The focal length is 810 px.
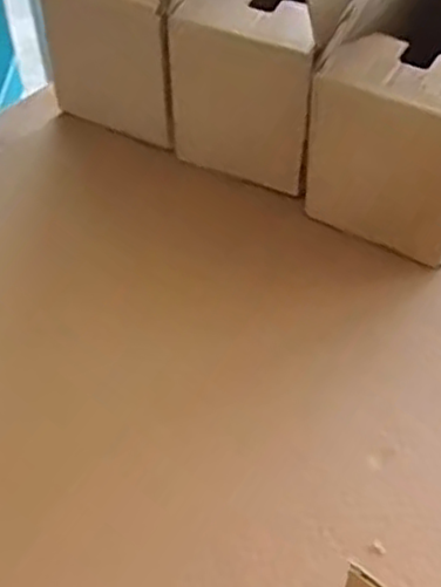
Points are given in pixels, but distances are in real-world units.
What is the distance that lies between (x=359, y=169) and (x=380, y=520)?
30.2 centimetres

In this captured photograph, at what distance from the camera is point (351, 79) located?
23.64 inches

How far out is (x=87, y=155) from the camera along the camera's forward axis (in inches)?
30.50

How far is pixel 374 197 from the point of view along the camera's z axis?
71.2 cm

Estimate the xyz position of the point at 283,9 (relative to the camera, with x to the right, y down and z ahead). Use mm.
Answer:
(51, -233, 655)

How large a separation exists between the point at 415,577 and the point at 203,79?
43.5 centimetres

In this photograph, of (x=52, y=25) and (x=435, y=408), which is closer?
(x=435, y=408)

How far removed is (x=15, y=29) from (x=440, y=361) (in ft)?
2.41

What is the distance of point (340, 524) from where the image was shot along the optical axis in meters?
0.57

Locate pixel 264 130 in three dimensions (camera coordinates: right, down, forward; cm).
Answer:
(4.0, -14.7, 72.5)

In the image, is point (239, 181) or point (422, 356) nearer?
point (422, 356)

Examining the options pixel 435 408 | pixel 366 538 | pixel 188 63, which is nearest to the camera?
pixel 366 538

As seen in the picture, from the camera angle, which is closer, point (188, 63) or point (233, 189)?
point (188, 63)

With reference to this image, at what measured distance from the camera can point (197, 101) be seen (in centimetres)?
72.2

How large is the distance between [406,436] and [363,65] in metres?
0.28

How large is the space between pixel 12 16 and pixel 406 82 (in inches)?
25.59

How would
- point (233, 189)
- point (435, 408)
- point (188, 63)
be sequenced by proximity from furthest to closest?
point (233, 189)
point (188, 63)
point (435, 408)

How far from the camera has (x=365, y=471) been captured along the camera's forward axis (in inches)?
23.24

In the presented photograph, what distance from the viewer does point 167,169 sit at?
0.77m

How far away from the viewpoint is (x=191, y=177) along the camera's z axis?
0.77m

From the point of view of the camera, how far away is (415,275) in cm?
69.9

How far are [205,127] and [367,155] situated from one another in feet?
0.49

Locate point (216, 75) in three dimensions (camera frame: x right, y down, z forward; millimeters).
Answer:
(-4, -191, 701)
